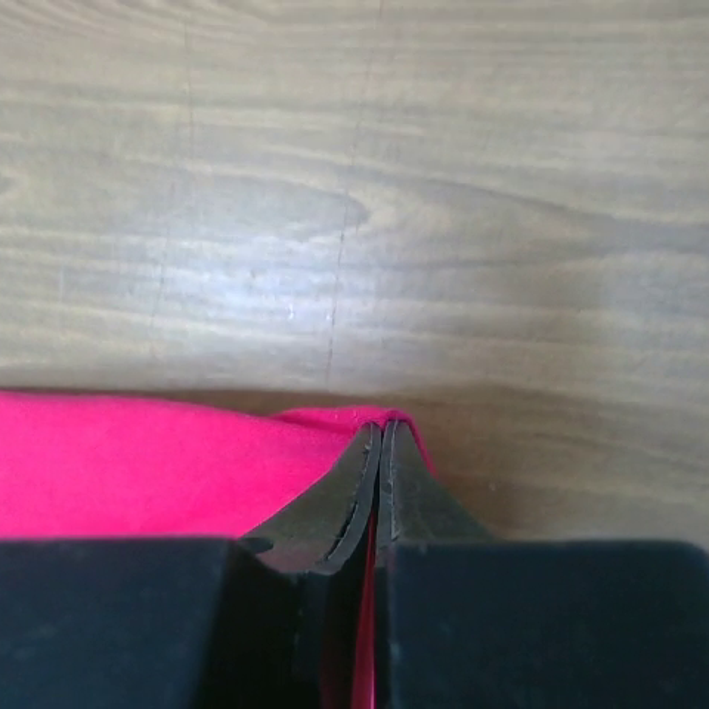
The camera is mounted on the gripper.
The straight-line distance between the gripper tips and the pink cloth seen at column 24, row 466 is 18 cm.
